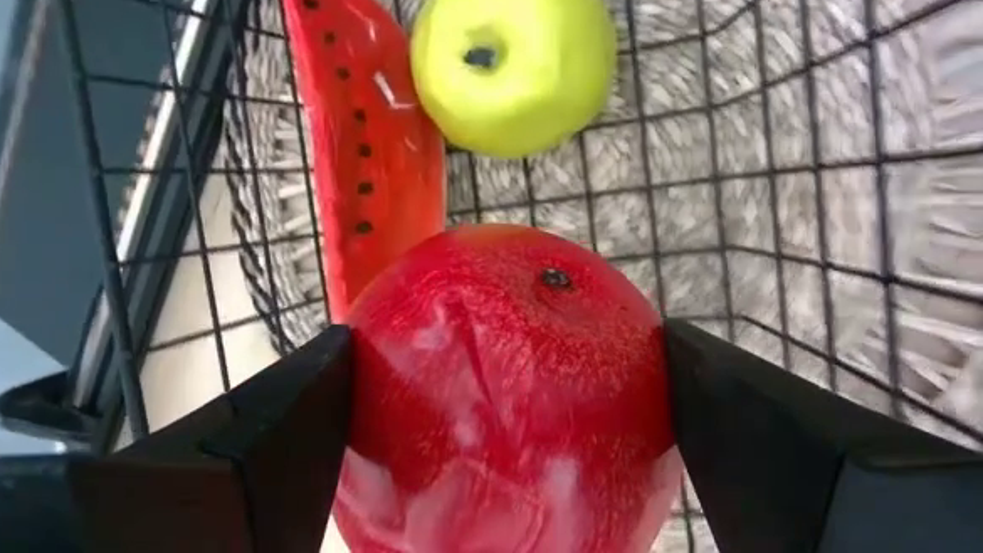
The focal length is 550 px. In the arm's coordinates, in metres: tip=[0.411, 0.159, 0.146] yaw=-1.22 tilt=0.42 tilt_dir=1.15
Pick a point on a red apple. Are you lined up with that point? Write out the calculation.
Red apple: pixel (499, 389)
Going straight down, the gripper lands at: (501, 350)
Gap right in the image ~ 0.004 m
Gap up in the image ~ -0.001 m
Image right, in the arm's axes = (cos(yaw), sin(yaw)) = (cos(-1.22), sin(-1.22)) = (0.344, -0.939)
Image up, in the arm's axes = (-sin(yaw), cos(yaw)) = (0.939, 0.344)
Move = gap right * image right + gap up * image up = 0.004 * (0.344, -0.939) + (-0.001) * (0.939, 0.344) = (0.000, -0.004) m
Goal = tip + move = (0.411, 0.159) + (0.000, -0.004) = (0.411, 0.155) m
Distance to move = sqrt(0.000**2 + (-0.004)**2) = 0.004 m
Lined up (within 0.02 m)? 0.004 < 0.02, so yes
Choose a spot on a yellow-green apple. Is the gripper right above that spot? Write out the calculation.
Yellow-green apple: pixel (515, 51)
Going straight down, the gripper lands at: (501, 350)
Gap right in the image ~ -0.012 m, after correcting for the viewing angle (in raw pixels, the point is right of the landing spot)
Gap up in the image ~ 0.081 m
Image right, in the arm's axes = (cos(yaw), sin(yaw)) = (cos(-1.22), sin(-1.22)) = (0.344, -0.939)
Image up, in the arm's axes = (-sin(yaw), cos(yaw)) = (0.939, 0.344)
Move = gap right * image right + gap up * image up = -0.012 * (0.344, -0.939) + 0.081 * (0.939, 0.344) = (0.072, 0.039) m
Goal = tip + move = (0.411, 0.159) + (0.072, 0.039) = (0.483, 0.198) m
Distance to move = sqrt(0.072**2 + 0.039**2) = 0.082 m
Lined up (within 0.02 m)? 0.082 >= 0.02, so no
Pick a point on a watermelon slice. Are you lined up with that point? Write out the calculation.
Watermelon slice: pixel (357, 133)
Going straight down, the gripper lands at: (501, 350)
Gap right in the image ~ -0.074 m
Gap up in the image ~ 0.059 m
Image right, in the arm's axes = (cos(yaw), sin(yaw)) = (cos(-1.22), sin(-1.22)) = (0.344, -0.939)
Image up, in the arm's axes = (-sin(yaw), cos(yaw)) = (0.939, 0.344)
Move = gap right * image right + gap up * image up = -0.074 * (0.344, -0.939) + 0.059 * (0.939, 0.344) = (0.030, 0.090) m
Goal = tip + move = (0.411, 0.159) + (0.030, 0.090) = (0.441, 0.249) m
Distance to move = sqrt(0.030**2 + 0.090**2) = 0.095 m
Lined up (within 0.02 m)? 0.095 >= 0.02, so no
